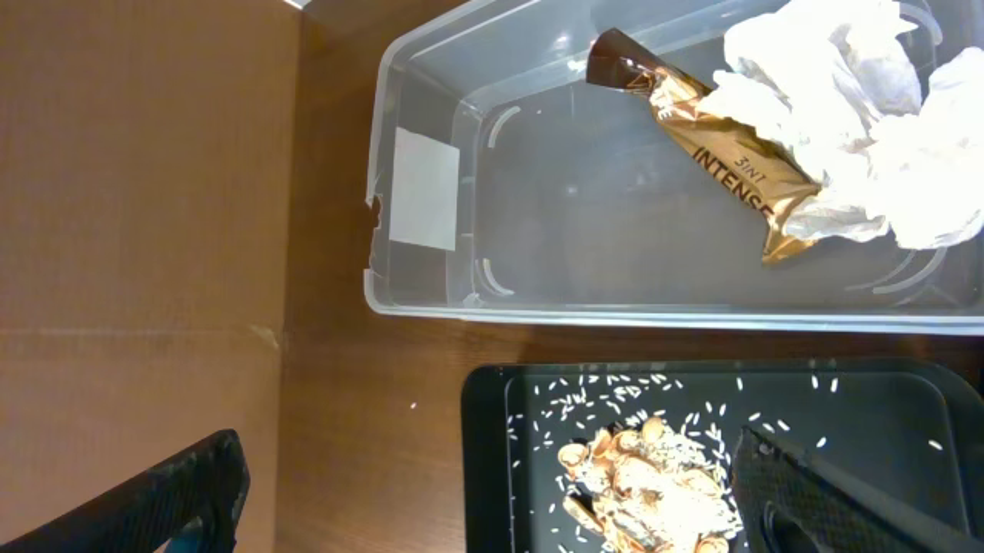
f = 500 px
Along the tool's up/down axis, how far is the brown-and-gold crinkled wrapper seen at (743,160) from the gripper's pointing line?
Up: 1.3 cm.
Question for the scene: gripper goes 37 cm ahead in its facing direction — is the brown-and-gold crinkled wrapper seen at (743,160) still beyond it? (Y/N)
N.
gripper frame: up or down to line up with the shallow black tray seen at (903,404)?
Down.
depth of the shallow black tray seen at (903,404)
23.2 cm.
